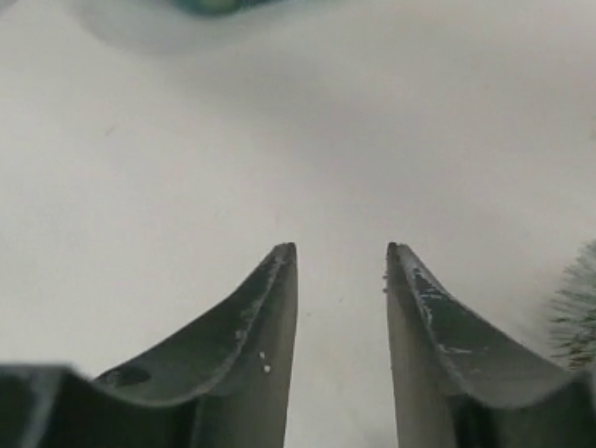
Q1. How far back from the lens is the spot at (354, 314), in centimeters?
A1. 39.5 centimeters.

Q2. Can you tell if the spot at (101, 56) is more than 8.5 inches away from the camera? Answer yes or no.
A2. Yes.

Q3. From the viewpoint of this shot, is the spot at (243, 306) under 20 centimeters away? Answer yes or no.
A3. Yes.

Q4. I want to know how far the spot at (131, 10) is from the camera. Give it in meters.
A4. 0.537 meters.

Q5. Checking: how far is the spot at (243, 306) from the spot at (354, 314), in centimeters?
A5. 29.6 centimeters.

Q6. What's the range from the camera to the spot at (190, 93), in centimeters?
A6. 48.9 centimeters.

